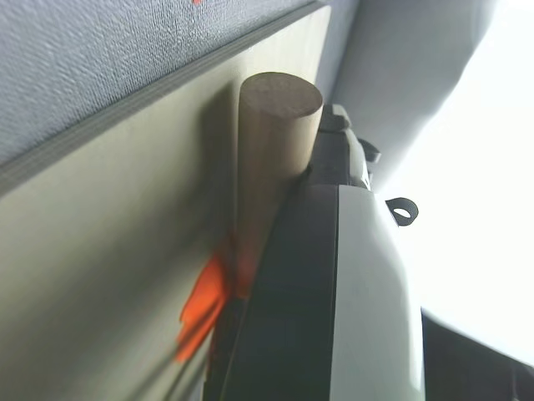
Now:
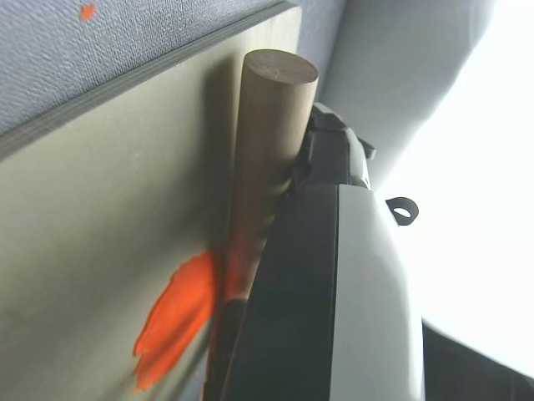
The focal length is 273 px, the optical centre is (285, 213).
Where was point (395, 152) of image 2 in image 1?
[402, 147]
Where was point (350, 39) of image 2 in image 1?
[361, 41]
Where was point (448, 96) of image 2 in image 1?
[452, 93]
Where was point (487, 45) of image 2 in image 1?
[488, 45]
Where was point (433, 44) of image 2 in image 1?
[438, 45]
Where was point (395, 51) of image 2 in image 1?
[403, 51]
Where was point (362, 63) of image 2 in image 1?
[372, 63]
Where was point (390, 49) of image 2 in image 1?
[398, 50]
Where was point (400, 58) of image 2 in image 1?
[407, 58]
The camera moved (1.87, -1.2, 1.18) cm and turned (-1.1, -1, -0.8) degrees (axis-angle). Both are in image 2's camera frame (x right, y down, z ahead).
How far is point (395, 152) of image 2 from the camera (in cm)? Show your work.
Same point in image 1: (402, 147)
Lens distortion: small
Corrected for the turn = (402, 147) rotated by (1.1, 1, 0.8) degrees = (409, 143)
Shift in x = 409 - 395 = 14 px
Pixels from centre = 409 - 285 = 124 px
Depth = (focal length × move right - pixels from centre × move ahead) / shift = (273 × 1.87 - 124 × 1.18) / 14 = (510.51 - 146.32) / 14 = 364.19 / 14 = 26.0 cm
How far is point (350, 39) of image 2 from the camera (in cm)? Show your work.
Same point in image 1: (361, 41)
Lens distortion: small
Corrected for the turn = (361, 41) rotated by (1.1, 1, 0.8) degrees = (370, 34)
Shift in x = 370 - 350 = 20 px
Pixels from centre = 370 - 285 = 85 px
Depth = (focal length × move right - pixels from centre × move ahead) / shift = (273 × 1.87 - 85 × 1.18) / 20 = (510.51 - 100.3) / 20 = 410.21 / 20 = 20.5 cm
